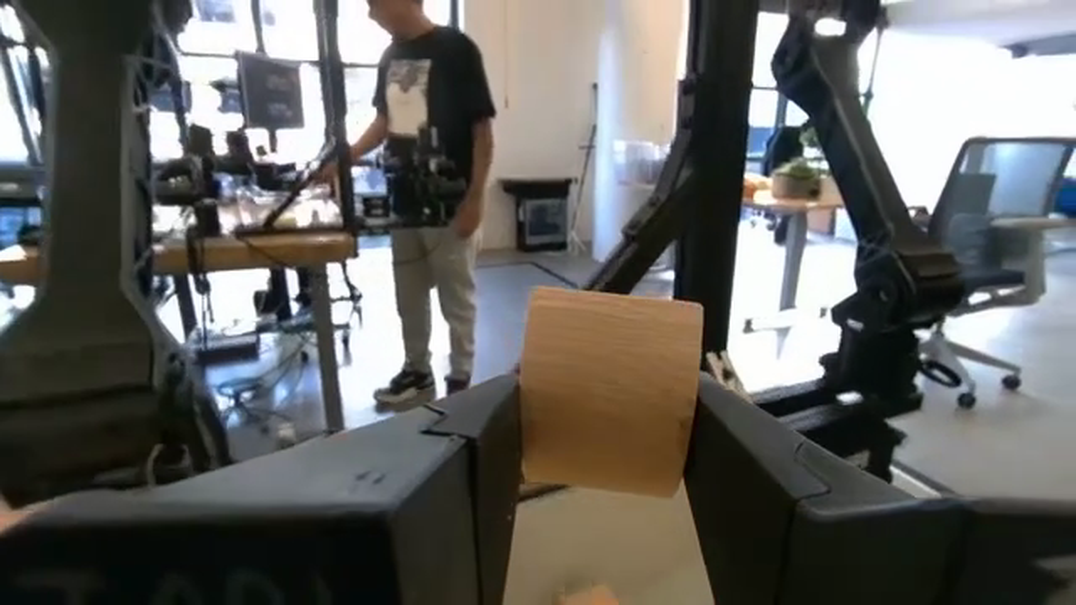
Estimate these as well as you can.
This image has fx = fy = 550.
Judging by the image, how wide do you think the tan wooden block is? (in m) Leave out the unit.
=> 0.03
Find the distance between the tan wooden block and the camera. (in m) Leave out the unit.
=> 0.10
